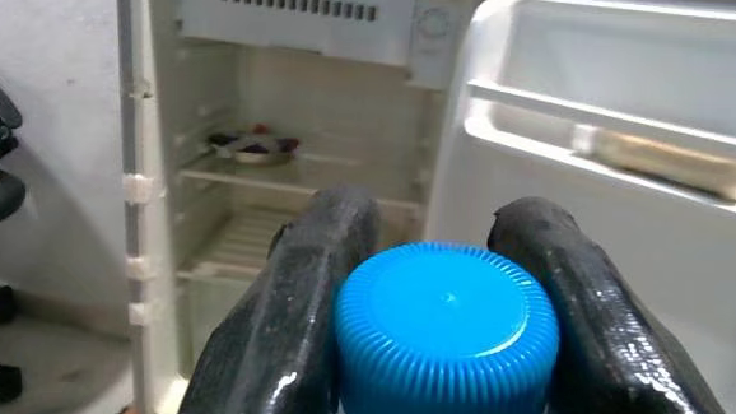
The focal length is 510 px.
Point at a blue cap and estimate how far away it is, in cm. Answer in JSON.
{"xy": [446, 326], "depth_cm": 6.4}
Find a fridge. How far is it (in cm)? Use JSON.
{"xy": [457, 84], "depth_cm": 51.5}
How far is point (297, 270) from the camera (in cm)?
6.8
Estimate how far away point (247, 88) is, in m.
0.979
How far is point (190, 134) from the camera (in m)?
0.808
